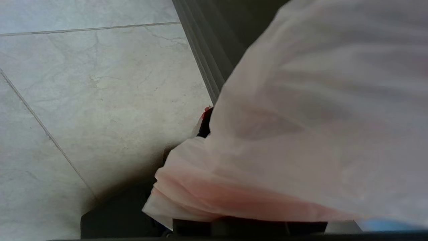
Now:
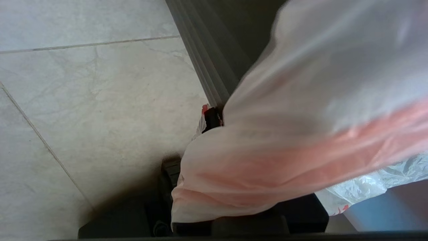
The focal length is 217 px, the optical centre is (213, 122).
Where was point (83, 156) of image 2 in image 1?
[85, 145]
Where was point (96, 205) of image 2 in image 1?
[98, 193]
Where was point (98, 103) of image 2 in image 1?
[99, 91]
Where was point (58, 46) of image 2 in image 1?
[57, 30]
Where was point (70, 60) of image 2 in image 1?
[70, 45]
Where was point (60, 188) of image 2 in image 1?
[62, 176]
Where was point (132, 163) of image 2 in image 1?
[134, 152]
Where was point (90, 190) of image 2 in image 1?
[92, 179]
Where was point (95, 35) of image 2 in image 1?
[96, 19]
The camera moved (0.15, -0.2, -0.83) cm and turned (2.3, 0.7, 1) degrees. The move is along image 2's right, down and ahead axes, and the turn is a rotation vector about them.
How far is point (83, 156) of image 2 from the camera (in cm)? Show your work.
In image 1: (85, 145)
Lens distortion: small
Without the rotation = (85, 145) rotated by (-2.3, -0.7, -1) degrees = (81, 156)
Disparity in x = 81 − 83 = -2 px, too small to triangulate
Depth ≈ 40.2 cm
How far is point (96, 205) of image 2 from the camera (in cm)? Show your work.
In image 1: (98, 193)
Lens distortion: small
Without the rotation = (98, 193) rotated by (-2.3, -0.7, -1) degrees = (94, 205)
Disparity in x = 94 − 96 = -2 px, too small to triangulate
Depth ≈ 51.6 cm
